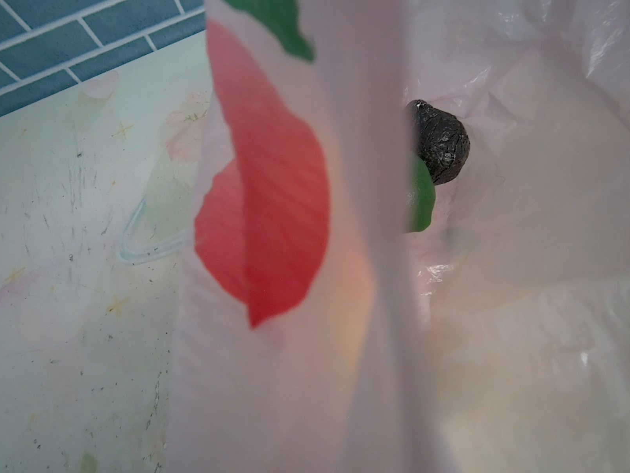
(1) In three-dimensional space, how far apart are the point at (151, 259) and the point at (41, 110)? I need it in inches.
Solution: around 11.2 in
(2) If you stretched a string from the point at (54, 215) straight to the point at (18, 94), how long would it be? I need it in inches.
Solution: around 8.6 in
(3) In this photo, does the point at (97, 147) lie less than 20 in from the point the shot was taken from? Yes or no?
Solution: yes
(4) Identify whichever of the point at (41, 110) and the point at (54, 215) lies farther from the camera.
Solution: the point at (41, 110)
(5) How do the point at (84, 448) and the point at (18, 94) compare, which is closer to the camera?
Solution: the point at (84, 448)
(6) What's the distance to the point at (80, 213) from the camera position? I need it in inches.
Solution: around 12.3 in
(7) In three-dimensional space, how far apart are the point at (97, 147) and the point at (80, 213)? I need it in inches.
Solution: around 3.4 in
